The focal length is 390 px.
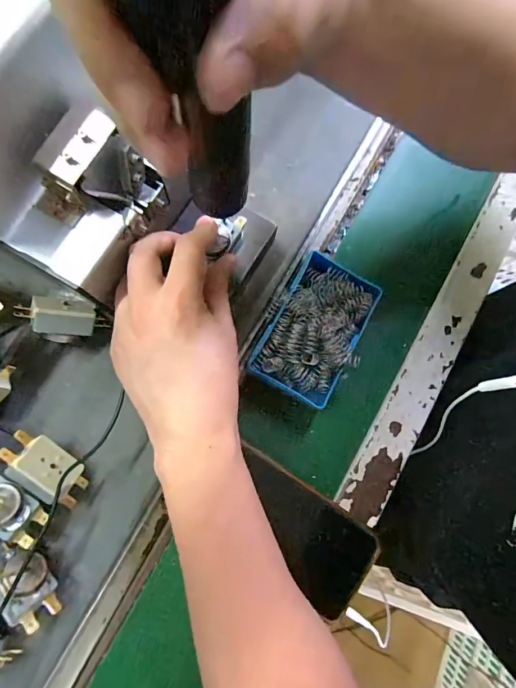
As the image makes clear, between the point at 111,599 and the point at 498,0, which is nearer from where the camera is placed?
the point at 498,0

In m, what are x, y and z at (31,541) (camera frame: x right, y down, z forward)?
(-0.147, 0.128, 0.253)

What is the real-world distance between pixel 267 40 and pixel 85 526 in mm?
303

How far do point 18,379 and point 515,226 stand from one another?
0.455 meters

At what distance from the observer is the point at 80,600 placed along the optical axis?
271mm

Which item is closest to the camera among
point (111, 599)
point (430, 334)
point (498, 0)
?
point (498, 0)

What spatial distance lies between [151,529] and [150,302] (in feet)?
0.630

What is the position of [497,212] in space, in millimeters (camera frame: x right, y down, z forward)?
(227, -124, 370)

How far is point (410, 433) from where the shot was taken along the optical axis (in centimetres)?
33.5

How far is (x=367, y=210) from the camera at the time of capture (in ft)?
1.366

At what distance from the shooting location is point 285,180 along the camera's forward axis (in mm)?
328

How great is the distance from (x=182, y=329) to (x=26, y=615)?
205 mm

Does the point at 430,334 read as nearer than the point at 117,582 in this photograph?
No

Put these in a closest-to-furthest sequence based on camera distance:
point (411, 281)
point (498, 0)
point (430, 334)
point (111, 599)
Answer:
point (498, 0) < point (111, 599) < point (430, 334) < point (411, 281)

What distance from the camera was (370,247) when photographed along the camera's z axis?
438 mm

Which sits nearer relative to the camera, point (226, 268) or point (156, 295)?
point (156, 295)

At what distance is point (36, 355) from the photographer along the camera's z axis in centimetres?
29.3

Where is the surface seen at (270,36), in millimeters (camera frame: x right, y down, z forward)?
(3, -81, 102)

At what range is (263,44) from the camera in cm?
10.2

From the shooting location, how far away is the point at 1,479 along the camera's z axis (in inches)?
10.05

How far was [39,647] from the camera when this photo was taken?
263mm

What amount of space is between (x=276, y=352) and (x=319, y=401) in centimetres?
5.1
